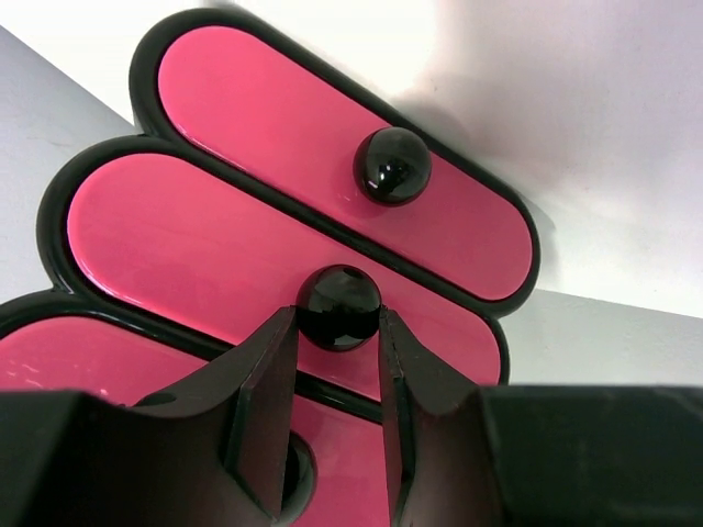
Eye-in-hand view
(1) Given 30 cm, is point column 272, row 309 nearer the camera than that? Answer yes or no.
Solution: Yes.
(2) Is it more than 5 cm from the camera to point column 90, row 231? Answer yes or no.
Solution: Yes.
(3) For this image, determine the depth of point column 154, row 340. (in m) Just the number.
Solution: 0.127
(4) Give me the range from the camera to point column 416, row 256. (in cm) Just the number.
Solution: 17.5
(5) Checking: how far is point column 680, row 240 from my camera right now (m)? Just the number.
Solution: 0.200
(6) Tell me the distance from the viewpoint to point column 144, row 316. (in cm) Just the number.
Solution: 12.7
